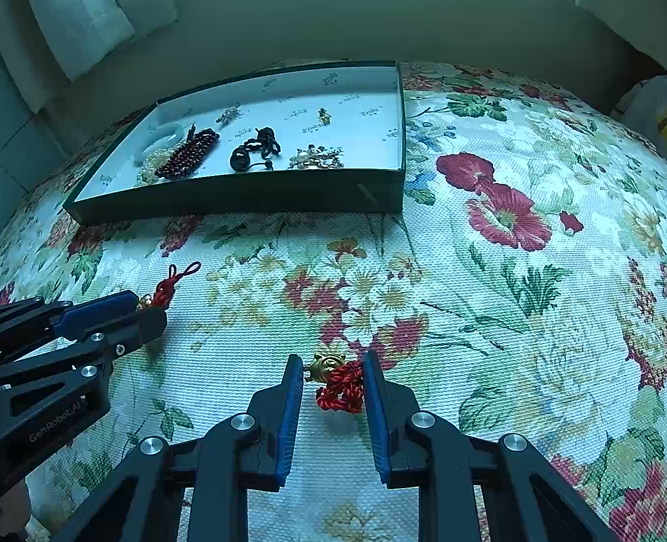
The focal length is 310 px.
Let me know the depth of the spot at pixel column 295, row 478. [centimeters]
approximately 11.1cm

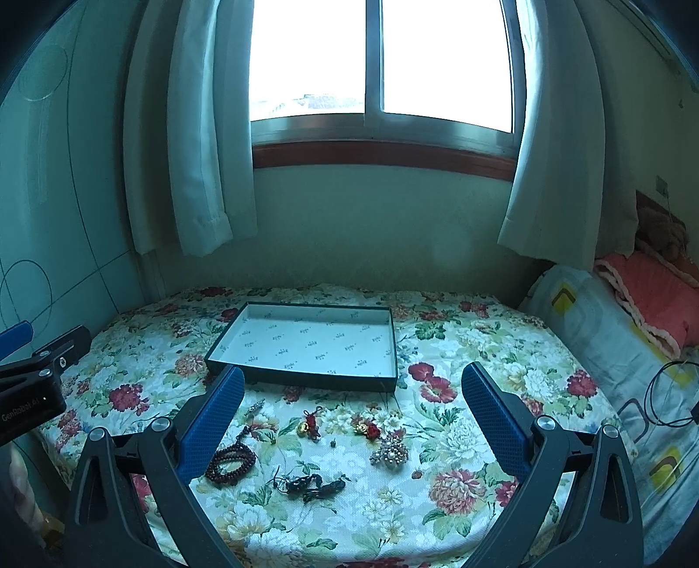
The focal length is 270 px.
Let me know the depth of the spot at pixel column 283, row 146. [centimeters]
approximately 64.5cm

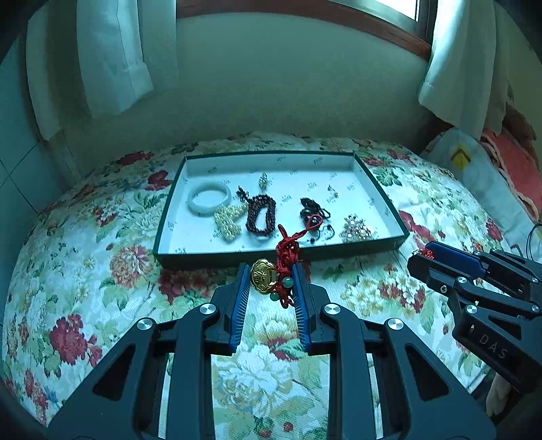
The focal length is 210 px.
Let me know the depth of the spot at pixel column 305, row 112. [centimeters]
approximately 55.8cm

